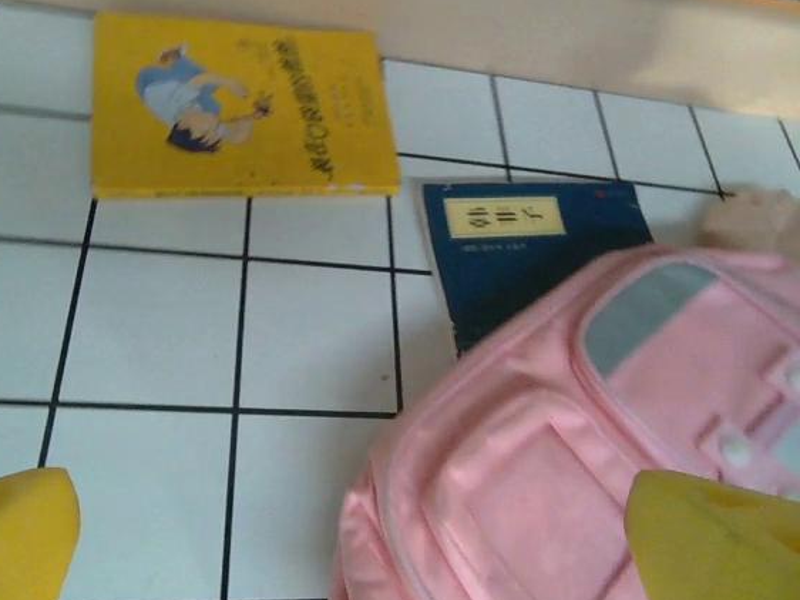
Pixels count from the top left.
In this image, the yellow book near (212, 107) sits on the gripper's left.
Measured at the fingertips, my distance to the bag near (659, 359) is 29.2 cm.
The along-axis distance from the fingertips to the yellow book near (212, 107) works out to 34.3 cm.
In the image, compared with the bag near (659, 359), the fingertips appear lower.
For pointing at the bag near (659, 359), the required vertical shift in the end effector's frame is down.
